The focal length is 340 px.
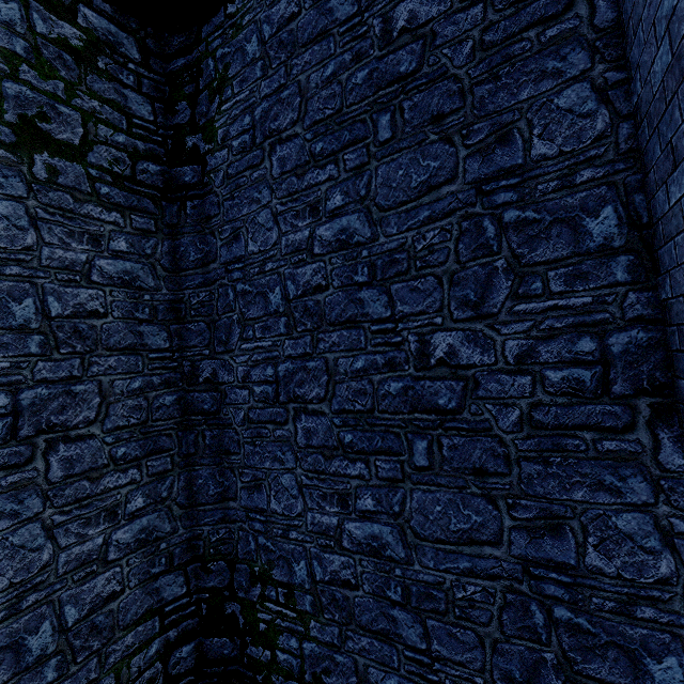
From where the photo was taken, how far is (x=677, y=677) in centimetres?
256

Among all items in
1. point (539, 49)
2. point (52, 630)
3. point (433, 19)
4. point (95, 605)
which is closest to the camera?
point (539, 49)

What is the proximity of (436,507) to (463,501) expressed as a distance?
29 centimetres

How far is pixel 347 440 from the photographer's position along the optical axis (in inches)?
157

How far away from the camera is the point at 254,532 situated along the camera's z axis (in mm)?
4742

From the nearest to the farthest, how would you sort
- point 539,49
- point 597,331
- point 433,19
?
point 597,331, point 539,49, point 433,19

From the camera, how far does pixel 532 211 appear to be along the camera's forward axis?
3.03 m

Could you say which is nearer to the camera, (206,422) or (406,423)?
(406,423)

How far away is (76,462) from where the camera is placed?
4.04m

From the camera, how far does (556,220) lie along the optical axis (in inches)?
116

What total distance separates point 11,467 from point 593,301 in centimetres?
578

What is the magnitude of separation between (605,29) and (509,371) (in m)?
2.88

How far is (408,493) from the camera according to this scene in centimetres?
362

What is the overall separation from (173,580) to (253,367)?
10.6 feet

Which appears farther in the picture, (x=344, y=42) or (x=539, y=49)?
(x=344, y=42)

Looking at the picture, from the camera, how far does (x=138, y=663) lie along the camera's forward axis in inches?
172

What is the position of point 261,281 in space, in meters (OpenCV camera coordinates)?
(-1.10, -0.82, 4.66)

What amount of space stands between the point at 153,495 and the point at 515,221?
5.55m

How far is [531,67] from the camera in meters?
3.03

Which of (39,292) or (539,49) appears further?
(39,292)

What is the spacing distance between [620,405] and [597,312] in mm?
761

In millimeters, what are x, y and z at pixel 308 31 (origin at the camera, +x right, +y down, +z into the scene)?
(-419, -3862, 4254)

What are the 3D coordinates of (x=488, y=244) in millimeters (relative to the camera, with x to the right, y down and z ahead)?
(1379, -918, 3209)
